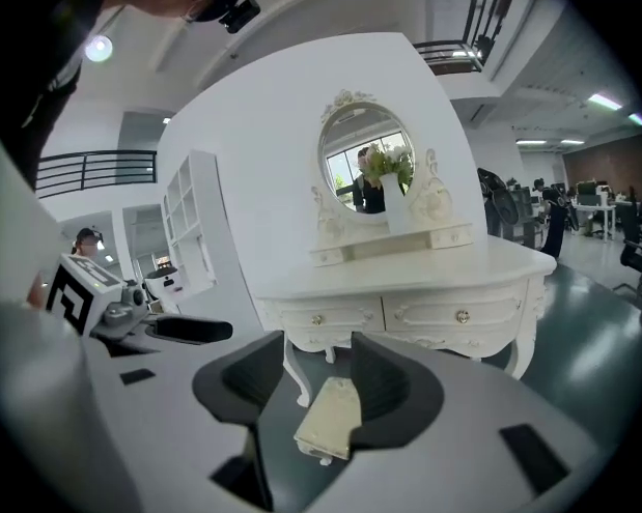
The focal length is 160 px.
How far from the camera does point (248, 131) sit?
895mm

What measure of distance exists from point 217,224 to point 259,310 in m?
0.825

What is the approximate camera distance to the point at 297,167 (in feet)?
2.625

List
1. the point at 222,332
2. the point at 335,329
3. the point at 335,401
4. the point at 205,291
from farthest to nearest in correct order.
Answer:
the point at 205,291 > the point at 335,401 > the point at 335,329 > the point at 222,332

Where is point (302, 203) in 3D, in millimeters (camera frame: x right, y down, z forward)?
(-104, -295, 843)

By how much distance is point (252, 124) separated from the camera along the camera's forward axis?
0.864 m

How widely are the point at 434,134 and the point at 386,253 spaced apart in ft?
1.921

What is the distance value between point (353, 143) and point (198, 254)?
73.61 inches

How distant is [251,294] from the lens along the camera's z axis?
1.290 m

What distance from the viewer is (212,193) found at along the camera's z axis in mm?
1096

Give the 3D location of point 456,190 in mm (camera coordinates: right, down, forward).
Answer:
(577, -283, 514)

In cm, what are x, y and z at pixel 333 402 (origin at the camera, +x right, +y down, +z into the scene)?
(7.1, 83.2, 69.7)

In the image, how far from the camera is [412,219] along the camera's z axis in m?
0.587

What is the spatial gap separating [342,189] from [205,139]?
1.578m

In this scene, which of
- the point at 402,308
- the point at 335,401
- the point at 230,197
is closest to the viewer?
the point at 402,308

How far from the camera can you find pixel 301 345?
547 millimetres

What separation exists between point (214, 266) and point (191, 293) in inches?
10.58

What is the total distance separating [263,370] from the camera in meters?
0.074

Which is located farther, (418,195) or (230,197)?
(230,197)

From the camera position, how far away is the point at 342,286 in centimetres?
43.7

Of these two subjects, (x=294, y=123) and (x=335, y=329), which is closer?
(x=335, y=329)

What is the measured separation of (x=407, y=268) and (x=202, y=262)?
6.509 feet
